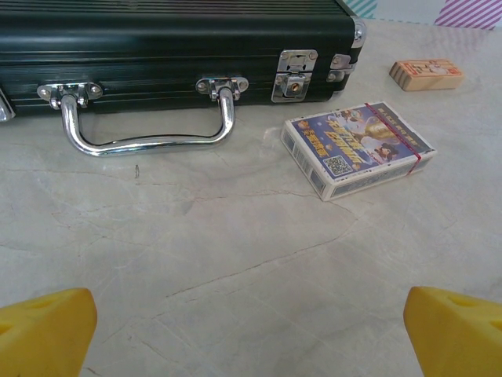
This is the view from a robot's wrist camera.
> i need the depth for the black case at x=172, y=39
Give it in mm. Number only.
179
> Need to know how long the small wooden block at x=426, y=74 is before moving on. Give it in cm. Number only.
6.4
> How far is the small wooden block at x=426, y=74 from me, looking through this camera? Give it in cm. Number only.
27.9
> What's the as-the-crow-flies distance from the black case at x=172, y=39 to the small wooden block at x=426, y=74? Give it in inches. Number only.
9.1
